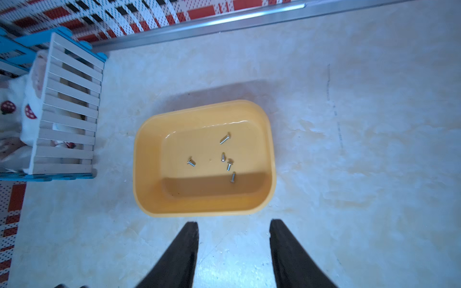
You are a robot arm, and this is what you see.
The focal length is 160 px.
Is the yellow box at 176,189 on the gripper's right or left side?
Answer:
Left
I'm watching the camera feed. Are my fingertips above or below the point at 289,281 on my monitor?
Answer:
Above
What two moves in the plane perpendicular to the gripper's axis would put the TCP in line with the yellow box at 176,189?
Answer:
Left 11.4cm; down 14.2cm
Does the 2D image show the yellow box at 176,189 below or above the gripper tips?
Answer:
Above
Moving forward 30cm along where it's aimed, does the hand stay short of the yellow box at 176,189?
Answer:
No
